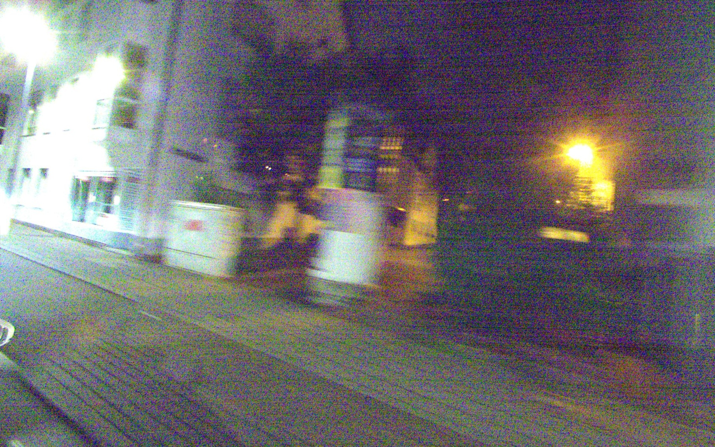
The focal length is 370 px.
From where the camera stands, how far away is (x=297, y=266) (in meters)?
11.0

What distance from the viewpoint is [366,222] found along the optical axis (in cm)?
760

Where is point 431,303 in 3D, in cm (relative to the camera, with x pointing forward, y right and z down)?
(822, 161, 151)

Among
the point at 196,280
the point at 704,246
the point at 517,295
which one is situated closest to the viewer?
the point at 704,246

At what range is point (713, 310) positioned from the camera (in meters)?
3.74

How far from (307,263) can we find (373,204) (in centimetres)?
441

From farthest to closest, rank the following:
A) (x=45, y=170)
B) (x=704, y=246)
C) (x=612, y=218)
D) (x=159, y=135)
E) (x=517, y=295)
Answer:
(x=45, y=170) > (x=612, y=218) > (x=159, y=135) > (x=517, y=295) > (x=704, y=246)

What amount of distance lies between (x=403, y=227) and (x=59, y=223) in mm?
19922

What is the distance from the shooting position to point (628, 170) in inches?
357

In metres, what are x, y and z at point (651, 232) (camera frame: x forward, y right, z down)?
(6.63, 5.28, -0.02)

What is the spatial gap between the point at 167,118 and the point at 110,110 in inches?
75.4

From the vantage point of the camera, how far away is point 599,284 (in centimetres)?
460

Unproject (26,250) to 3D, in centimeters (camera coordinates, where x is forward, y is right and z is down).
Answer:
(912, -827, 41)

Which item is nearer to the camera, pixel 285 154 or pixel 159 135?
pixel 159 135

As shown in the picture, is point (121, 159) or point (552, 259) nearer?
point (552, 259)

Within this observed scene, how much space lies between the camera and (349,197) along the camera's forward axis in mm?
7532

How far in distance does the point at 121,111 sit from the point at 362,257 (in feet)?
32.1

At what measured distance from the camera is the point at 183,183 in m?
10.5

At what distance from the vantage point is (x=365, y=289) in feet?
25.0

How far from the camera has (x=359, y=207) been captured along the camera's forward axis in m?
7.53

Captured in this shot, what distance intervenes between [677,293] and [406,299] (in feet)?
16.4

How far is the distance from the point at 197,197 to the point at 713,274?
9759 millimetres

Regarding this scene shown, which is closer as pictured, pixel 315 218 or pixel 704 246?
pixel 704 246
